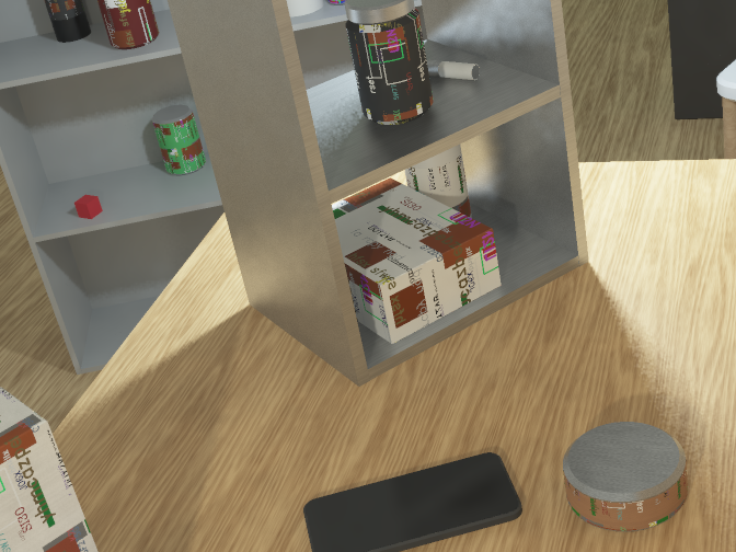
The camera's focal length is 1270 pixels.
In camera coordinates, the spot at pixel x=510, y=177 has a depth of 120.7 centimetres.
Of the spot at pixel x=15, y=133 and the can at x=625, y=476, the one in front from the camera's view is the can at x=625, y=476.
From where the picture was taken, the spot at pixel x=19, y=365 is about 242.4 centimetres away.
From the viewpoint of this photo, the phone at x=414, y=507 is 91.7 centimetres away.
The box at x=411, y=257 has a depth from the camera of 109.6 centimetres.
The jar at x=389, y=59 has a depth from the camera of 103.3 centimetres.
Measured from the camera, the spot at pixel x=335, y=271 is 101.5 centimetres away.
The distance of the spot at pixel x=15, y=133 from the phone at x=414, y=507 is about 152.8 centimetres.
